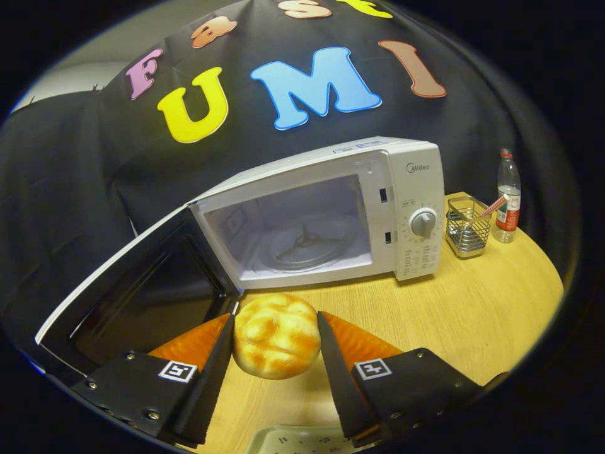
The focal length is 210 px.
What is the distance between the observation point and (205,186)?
69.2 centimetres

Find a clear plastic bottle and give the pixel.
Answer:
(508, 198)

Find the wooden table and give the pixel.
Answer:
[472, 315]

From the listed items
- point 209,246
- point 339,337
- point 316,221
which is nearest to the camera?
point 339,337

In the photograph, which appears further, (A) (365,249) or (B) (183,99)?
(B) (183,99)

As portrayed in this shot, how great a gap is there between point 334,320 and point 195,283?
0.790 feet

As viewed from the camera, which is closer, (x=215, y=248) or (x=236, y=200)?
(x=236, y=200)

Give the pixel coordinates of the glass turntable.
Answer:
(305,246)

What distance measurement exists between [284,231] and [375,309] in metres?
0.303

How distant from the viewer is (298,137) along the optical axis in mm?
593

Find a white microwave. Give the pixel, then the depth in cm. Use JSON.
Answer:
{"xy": [409, 188], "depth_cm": 23.2}

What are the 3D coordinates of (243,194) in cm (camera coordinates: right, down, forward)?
(-7.9, -5.2, 27.1)

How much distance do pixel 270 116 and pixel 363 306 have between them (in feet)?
2.095

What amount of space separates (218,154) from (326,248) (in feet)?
1.754

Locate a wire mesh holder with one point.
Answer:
(466, 229)

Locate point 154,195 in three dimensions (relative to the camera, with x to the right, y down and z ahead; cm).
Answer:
(-62.8, -16.7, 71.0)

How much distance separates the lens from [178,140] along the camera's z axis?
24.08 inches

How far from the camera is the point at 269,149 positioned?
622 millimetres

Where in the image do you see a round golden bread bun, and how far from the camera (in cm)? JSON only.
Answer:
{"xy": [276, 335], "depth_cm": 10.5}

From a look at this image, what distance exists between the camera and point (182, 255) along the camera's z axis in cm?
26.5

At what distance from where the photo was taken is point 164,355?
6.2 centimetres

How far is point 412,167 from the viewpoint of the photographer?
21.7cm

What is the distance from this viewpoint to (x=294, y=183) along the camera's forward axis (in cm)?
25.8
